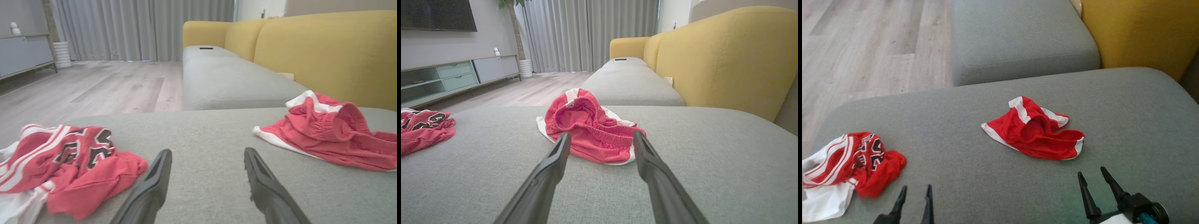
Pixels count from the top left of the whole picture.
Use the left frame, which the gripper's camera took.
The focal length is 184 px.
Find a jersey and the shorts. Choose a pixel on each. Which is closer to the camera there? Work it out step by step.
Jersey: at (59, 163), depth ≈ 23.8 cm
Shorts: at (334, 134), depth ≈ 28.2 cm
Depths: 23.8 < 28.2
Closer to the camera: jersey
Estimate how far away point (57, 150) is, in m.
0.234
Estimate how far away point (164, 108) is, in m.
1.500
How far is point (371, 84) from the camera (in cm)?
67.8
